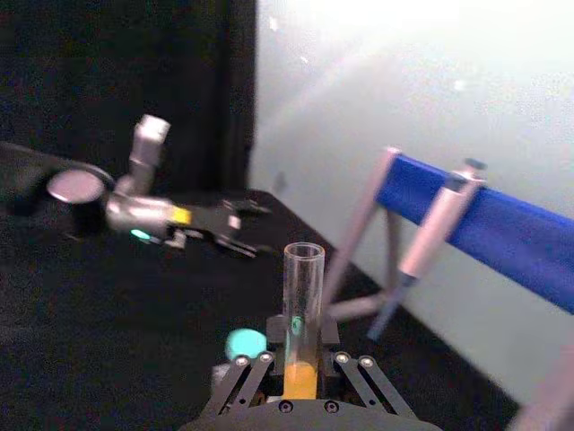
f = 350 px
Between point (540, 164) and point (499, 136), how far is it? In centimetres, please.
Answer:
Roughly 6.1 cm.
What is the distance between the camera and point (24, 57)? In centimetres, please.
Answer:
Roughly 78.1 cm.
Estimate the camera's range to point (540, 164). In centimetres, please.
Answer:
Roughly 40.3 cm.
Let me know the depth of point (284, 361). In centimetres, please.
Answer:
Roughly 13.8 cm.
Is point (317, 231) farther from the camera than point (385, 145), or is it the other way around?
Answer:
Point (317, 231).
Say the depth of point (311, 384). In centimetres, please.
Answer:
Roughly 14.0 cm.
How far is point (499, 136) from where the picture was taken? In centimetres, please.
Answer:
Roughly 44.1 cm.
